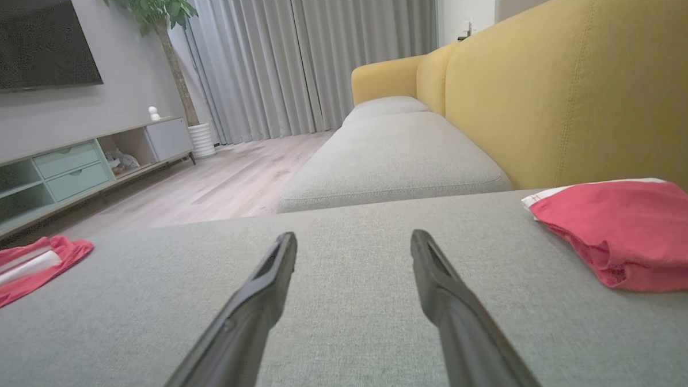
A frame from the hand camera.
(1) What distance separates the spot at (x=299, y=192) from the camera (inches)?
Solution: 27.1 in.
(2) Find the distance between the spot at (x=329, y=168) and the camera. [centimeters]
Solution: 76.0 cm.
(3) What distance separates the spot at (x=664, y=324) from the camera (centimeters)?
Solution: 18.4 cm.
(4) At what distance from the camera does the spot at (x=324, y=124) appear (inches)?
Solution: 148.3 in.
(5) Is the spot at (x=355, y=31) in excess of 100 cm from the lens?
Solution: Yes.
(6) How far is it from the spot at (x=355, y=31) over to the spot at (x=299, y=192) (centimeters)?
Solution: 325.5 cm.
